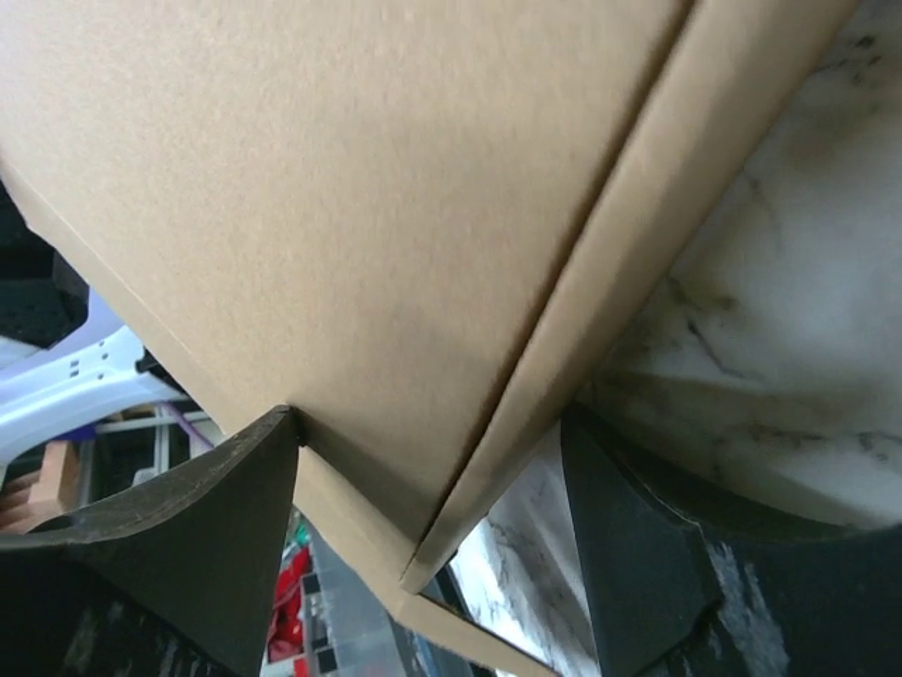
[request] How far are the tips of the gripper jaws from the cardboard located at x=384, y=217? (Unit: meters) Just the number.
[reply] 0.067
